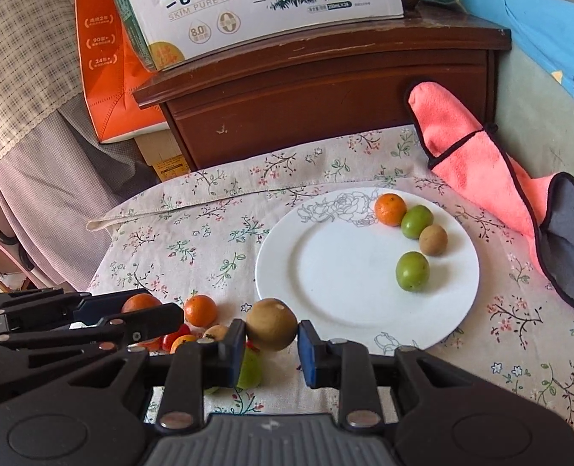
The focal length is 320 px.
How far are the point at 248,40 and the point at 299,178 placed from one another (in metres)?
0.20

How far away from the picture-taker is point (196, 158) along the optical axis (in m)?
0.44

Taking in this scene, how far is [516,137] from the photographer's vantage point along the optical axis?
32.3cm

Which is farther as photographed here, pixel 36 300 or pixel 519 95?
pixel 519 95

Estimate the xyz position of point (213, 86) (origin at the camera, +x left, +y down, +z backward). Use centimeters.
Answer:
(9.0, -18.6, -36.2)

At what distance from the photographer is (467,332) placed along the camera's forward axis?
0.707 feet

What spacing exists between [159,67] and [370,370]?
45.9cm

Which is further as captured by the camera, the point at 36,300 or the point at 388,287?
the point at 388,287

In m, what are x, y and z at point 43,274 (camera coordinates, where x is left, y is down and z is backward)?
(0.637, 0.099, -0.649)

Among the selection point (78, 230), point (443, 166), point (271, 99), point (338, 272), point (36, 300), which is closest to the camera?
point (36, 300)

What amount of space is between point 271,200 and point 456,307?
0.25 metres

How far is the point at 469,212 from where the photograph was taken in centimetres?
31.3

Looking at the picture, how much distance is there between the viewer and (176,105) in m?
0.38

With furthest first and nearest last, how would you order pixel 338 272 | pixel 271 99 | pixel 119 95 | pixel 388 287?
pixel 119 95, pixel 271 99, pixel 338 272, pixel 388 287

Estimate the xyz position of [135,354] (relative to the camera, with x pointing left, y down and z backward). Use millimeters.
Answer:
(44, 35, -80)

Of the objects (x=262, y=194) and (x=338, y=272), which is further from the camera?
(x=262, y=194)

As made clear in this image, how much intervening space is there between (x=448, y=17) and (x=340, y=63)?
18.7 cm

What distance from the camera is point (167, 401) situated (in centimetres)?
6.0

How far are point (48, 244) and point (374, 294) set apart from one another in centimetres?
65.2

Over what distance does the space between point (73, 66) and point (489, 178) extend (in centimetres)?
68.8

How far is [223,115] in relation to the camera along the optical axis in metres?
0.39

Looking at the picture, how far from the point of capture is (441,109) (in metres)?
0.33

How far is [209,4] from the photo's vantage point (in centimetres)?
32.5
